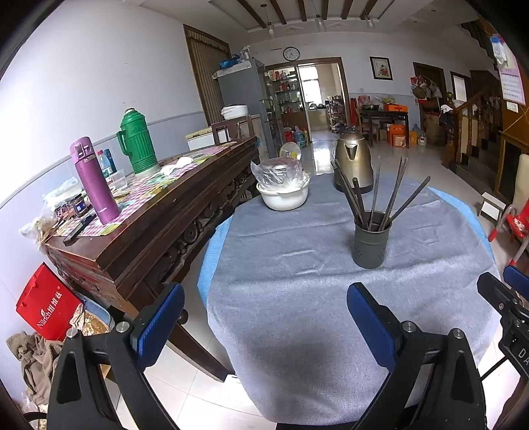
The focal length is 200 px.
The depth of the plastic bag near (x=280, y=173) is 59.5 centimetres.
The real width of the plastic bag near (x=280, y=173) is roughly 14.9 centimetres.
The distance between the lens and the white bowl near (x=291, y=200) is 63.5 centimetres.
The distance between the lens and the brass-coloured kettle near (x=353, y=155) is 60.5 centimetres.
